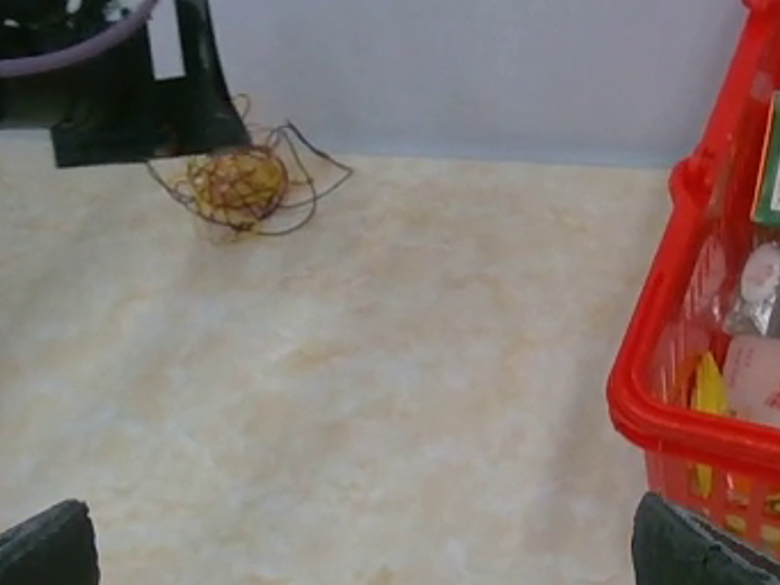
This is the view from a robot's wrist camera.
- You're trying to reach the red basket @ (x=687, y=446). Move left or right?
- Right
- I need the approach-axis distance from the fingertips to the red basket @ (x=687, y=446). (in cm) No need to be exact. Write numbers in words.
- Twelve centimetres
